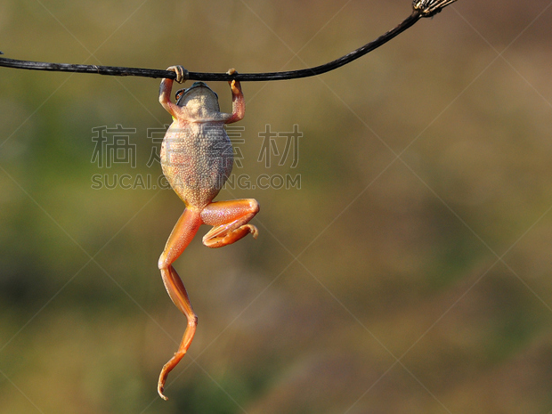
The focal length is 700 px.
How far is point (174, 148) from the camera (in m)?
0.220
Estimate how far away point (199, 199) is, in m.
0.219
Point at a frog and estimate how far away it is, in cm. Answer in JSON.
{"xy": [199, 186], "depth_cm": 21.8}
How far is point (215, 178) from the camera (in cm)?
21.9
